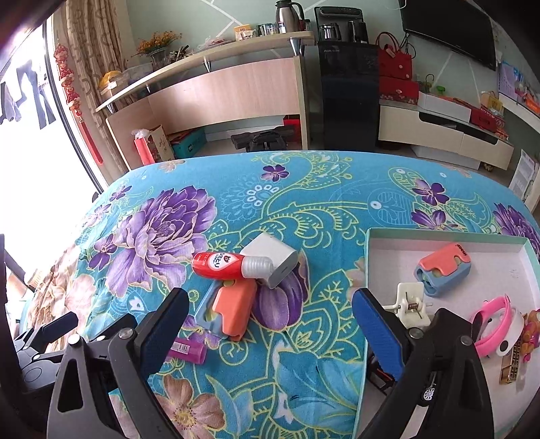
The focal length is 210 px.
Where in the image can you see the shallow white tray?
(449, 236)

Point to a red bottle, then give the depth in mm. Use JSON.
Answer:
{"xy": [225, 266], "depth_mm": 171}

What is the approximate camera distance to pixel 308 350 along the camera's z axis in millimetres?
146

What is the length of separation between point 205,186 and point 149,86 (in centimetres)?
165.7

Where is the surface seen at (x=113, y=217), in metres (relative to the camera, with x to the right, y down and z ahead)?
(-0.304, -0.029, 0.321)

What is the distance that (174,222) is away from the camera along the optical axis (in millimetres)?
280

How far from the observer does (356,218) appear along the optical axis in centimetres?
23.0

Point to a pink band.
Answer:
[494,321]

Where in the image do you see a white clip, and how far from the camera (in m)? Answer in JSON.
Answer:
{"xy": [410, 304], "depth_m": 0.112}

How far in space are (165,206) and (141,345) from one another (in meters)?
0.292

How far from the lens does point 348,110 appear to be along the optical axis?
939mm

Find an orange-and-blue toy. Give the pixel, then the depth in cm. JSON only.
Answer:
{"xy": [230, 311], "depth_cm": 16.0}

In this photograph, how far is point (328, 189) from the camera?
267mm

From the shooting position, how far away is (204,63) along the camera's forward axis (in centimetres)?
101.1

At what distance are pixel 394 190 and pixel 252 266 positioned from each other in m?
0.224

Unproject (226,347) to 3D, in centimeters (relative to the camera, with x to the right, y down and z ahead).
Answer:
(-3.6, 9.9, 15.6)

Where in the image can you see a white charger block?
(275,258)

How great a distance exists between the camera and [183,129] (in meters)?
1.394

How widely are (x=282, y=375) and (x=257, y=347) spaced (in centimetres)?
3.3

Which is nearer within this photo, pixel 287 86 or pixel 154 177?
pixel 154 177

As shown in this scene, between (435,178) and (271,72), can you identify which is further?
(271,72)

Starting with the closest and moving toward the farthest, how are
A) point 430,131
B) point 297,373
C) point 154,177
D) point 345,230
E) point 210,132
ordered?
point 297,373 < point 345,230 < point 154,177 < point 430,131 < point 210,132

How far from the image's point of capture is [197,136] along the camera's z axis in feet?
4.885
